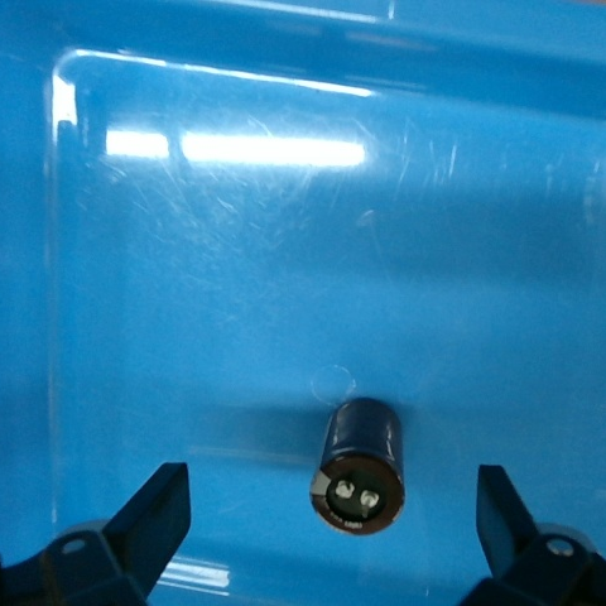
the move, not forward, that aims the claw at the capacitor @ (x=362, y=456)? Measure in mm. right: 10 / up: 16
